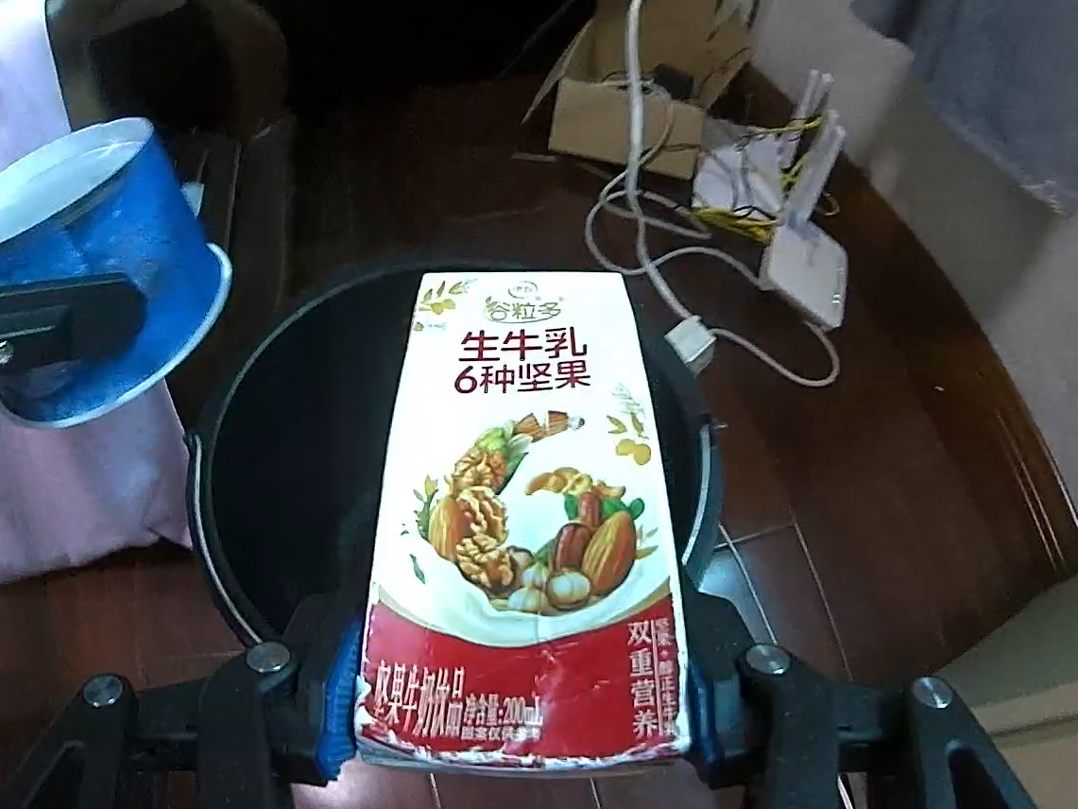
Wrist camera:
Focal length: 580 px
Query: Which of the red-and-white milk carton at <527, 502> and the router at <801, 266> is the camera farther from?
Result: Probably the router.
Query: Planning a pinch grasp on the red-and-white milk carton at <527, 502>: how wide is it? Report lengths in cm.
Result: Something like 5.1 cm.
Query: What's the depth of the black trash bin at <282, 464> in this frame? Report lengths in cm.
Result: The camera is 31.8 cm from the black trash bin at <282, 464>.
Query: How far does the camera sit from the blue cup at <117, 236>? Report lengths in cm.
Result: The camera is 10.6 cm from the blue cup at <117, 236>.
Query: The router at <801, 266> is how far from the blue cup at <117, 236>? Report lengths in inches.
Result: Approximately 26.3 in.
